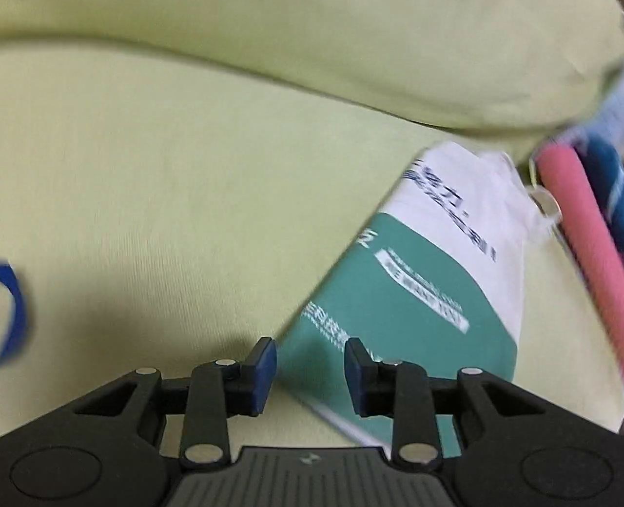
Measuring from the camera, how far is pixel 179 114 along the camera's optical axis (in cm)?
26.0

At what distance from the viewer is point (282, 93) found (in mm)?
349

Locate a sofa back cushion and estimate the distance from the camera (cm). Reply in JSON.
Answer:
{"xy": [263, 17], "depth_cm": 32.0}

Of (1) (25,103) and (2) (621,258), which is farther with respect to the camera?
(2) (621,258)

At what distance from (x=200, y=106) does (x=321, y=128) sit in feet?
0.395

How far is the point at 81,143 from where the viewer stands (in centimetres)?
20.4

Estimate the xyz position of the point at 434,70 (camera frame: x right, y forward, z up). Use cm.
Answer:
(16.3, 42.4, 24.6)

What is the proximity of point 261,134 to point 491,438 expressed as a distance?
0.278 metres

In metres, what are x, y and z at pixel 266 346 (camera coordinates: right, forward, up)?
(-0.017, 0.128, -0.034)

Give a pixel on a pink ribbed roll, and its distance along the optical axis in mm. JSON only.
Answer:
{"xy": [599, 276], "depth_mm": 521}

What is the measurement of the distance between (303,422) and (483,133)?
0.611 m

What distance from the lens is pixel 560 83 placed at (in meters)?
0.487

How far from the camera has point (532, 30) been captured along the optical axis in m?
0.389

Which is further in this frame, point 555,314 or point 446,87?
point 446,87

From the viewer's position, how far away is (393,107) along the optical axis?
469mm

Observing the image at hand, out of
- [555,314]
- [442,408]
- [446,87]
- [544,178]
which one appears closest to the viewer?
[442,408]

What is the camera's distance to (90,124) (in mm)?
215

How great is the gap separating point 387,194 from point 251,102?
15.1 centimetres

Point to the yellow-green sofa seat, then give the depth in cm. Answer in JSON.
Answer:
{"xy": [141, 198], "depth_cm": 20.4}

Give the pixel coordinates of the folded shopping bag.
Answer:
[434,295]

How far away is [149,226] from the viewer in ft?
0.646
